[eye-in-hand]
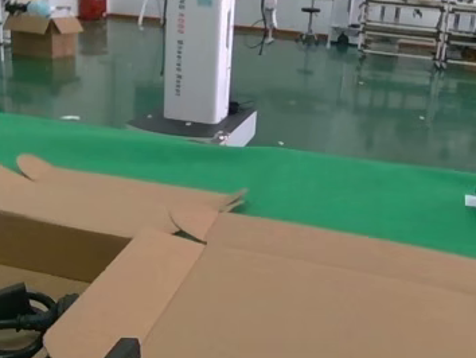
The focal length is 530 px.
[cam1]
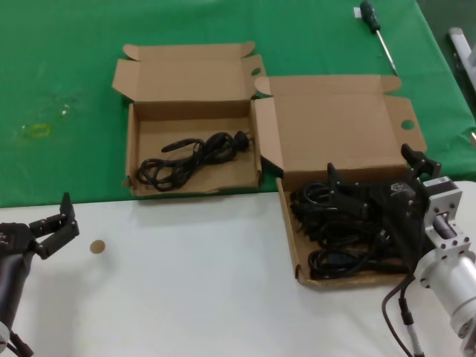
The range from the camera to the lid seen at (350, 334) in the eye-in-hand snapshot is 0.4 m.
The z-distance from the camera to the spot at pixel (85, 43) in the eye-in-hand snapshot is 5.9 m.
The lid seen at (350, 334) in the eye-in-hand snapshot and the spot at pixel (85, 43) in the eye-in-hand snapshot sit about 6.1 m from each other.
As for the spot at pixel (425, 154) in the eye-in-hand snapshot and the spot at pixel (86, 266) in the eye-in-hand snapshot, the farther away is the spot at pixel (425, 154) in the eye-in-hand snapshot.
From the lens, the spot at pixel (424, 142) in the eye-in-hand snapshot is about 3.4 m away.
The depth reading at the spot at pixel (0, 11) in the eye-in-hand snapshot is 5.1 m.
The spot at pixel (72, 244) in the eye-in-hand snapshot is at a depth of 0.5 m.
